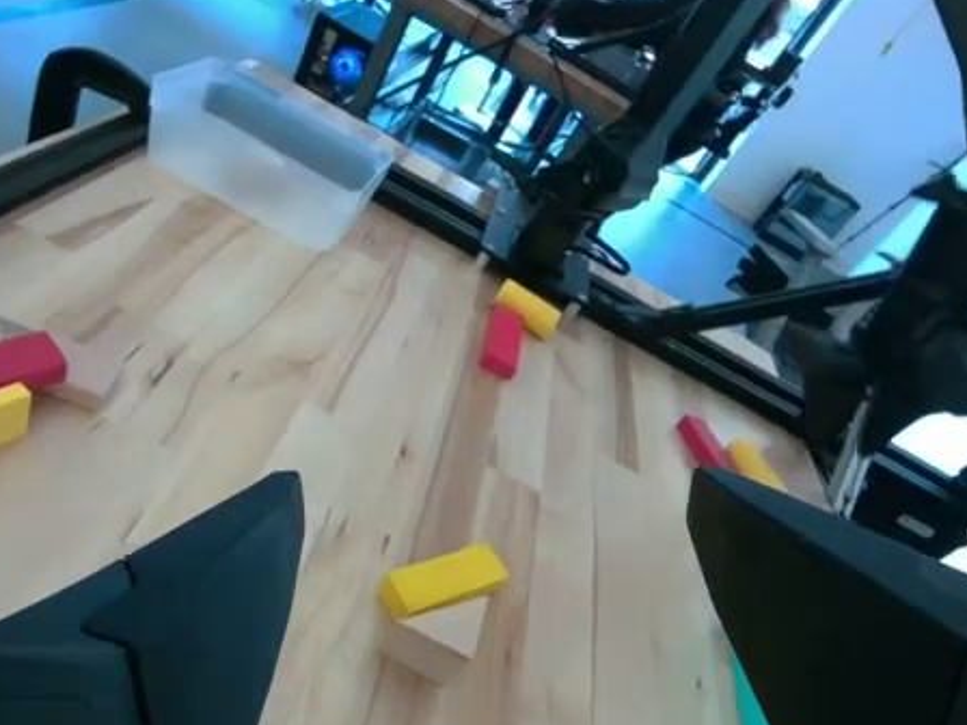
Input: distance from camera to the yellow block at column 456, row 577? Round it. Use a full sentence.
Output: From the lens, the yellow block at column 456, row 577 is about 38 cm away.
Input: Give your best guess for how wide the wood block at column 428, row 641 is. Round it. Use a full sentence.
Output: The real-world width of the wood block at column 428, row 641 is close to 5 cm.
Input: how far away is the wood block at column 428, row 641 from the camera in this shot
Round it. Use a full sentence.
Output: The estimated depth of the wood block at column 428, row 641 from the camera is 33 cm.
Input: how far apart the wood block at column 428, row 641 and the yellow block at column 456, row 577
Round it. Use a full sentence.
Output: A string stretched from the wood block at column 428, row 641 to the yellow block at column 456, row 577 would measure 6 cm.
